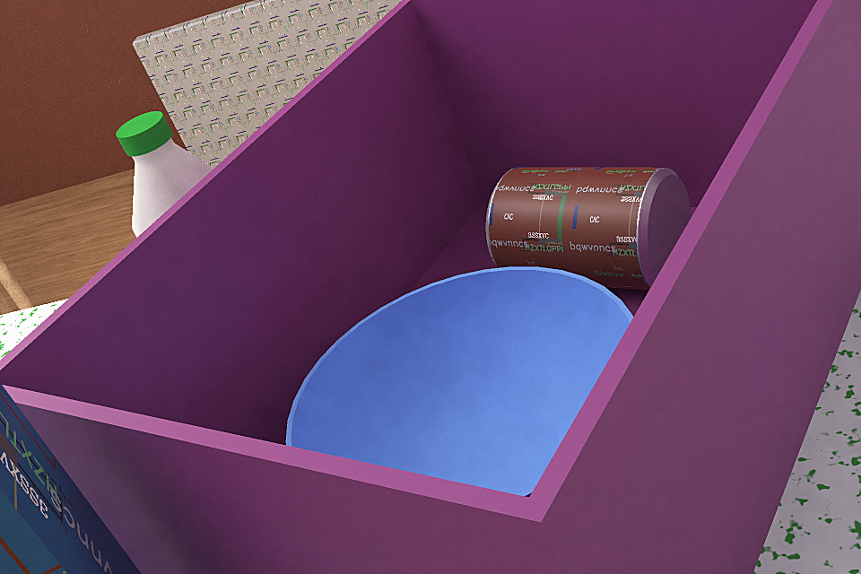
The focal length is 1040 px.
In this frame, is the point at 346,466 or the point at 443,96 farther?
the point at 443,96

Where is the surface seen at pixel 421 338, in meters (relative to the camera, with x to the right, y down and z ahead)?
(-0.005, 0.031, 0.621)

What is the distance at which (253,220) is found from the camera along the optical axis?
0.60 metres

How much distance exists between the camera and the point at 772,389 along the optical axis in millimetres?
469

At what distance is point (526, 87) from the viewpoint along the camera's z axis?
70.8cm

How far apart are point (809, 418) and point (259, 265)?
313 millimetres

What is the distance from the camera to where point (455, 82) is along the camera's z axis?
2.420 ft

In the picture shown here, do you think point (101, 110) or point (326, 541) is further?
point (101, 110)

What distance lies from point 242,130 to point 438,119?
6.731ft

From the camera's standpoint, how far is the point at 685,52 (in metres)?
0.63

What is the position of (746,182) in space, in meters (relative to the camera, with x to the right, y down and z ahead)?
(0.128, -0.042, 0.423)

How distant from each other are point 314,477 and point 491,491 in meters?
0.07

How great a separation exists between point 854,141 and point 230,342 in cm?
35.9

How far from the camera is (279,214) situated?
0.62m

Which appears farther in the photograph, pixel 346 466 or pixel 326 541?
pixel 326 541

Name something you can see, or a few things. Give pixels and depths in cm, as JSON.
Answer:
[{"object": "bowl", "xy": [464, 377], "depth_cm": 61.6}]

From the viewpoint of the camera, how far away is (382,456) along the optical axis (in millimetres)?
585

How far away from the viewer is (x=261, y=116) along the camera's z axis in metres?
2.69
